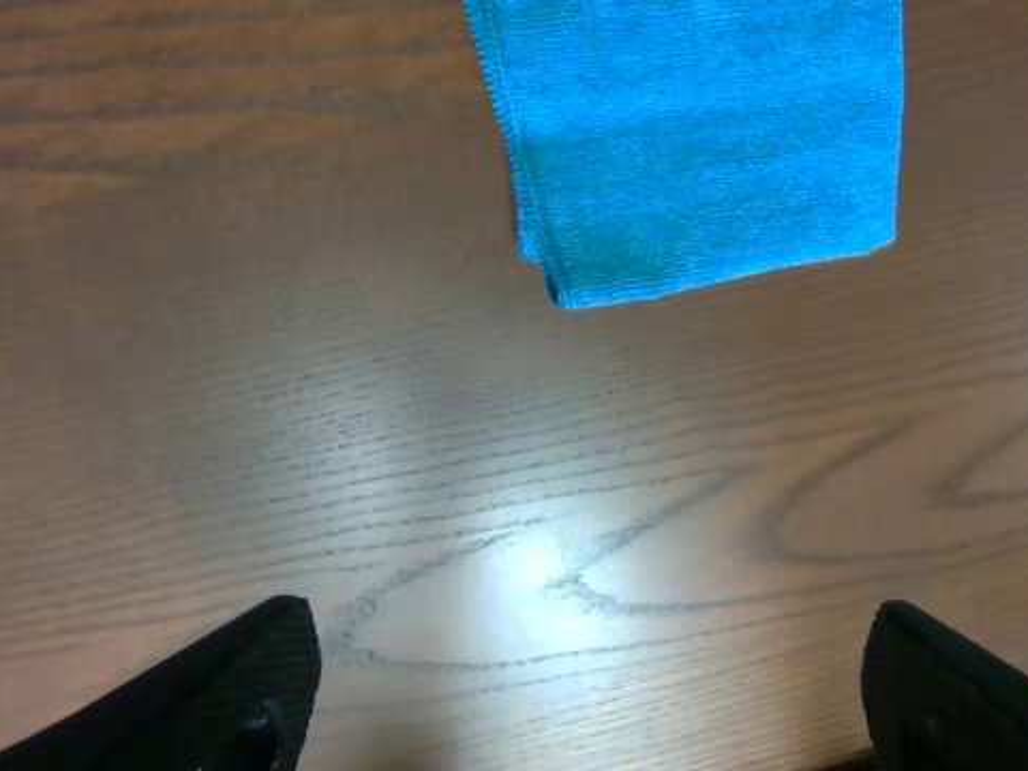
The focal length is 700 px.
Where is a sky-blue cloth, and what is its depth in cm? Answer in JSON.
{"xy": [699, 114], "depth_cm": 25.4}
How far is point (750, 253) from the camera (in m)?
0.261
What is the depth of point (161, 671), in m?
0.071
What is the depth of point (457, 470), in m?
0.305
